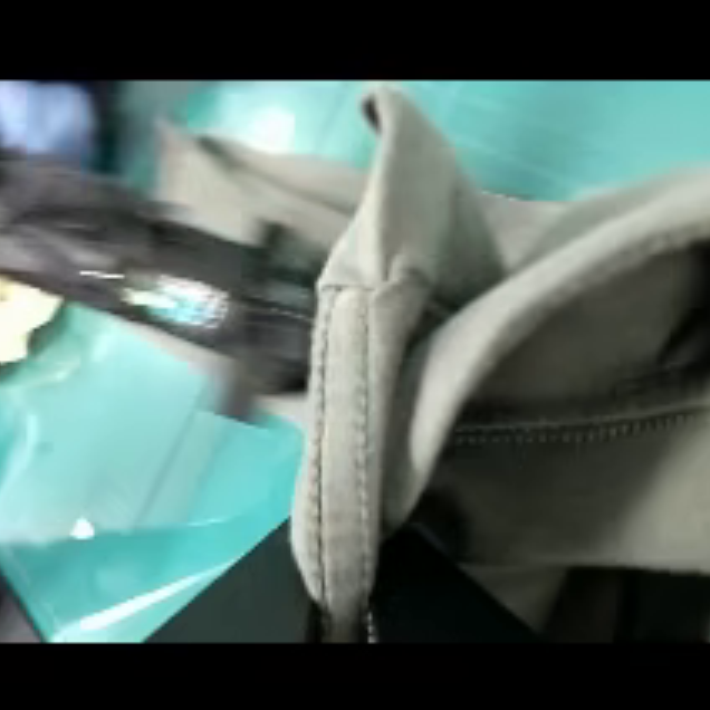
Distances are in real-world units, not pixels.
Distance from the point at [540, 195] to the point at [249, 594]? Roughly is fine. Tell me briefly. Roughly 0.32 m in a straight line.
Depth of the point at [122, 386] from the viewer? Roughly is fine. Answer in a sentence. The point at [122, 386] sits about 0.57 m away.
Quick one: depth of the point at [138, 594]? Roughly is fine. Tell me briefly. Roughly 0.53 m from the viewpoint.
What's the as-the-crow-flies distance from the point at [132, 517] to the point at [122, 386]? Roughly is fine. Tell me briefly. 0.10 m
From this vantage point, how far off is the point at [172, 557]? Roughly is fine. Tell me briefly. Maybe 0.51 m.
